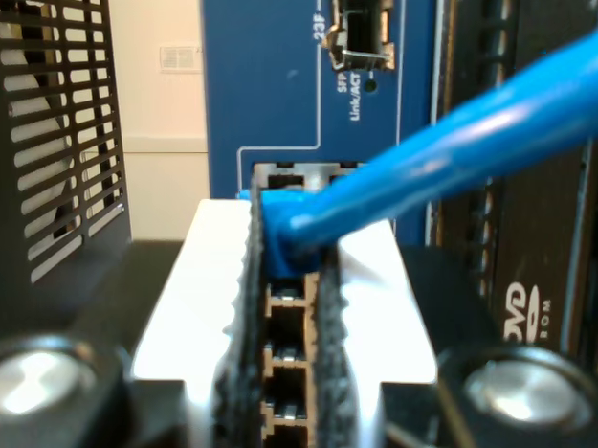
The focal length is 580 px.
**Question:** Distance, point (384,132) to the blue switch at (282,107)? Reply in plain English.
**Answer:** That's roughly 0.021 m.

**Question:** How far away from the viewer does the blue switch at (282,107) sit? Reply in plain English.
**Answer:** The blue switch at (282,107) sits about 0.114 m away.

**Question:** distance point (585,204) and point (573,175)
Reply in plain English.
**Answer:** Roughly 0.006 m in a straight line.

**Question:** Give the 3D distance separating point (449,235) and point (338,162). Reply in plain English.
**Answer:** Somewhere around 0.026 m.

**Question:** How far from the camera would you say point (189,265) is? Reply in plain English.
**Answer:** About 0.088 m from the camera.

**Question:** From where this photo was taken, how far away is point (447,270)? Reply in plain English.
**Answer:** Close to 0.089 m.

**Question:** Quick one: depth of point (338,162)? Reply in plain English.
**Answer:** Close to 0.117 m.

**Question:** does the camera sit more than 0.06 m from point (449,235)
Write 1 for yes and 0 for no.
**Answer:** 1

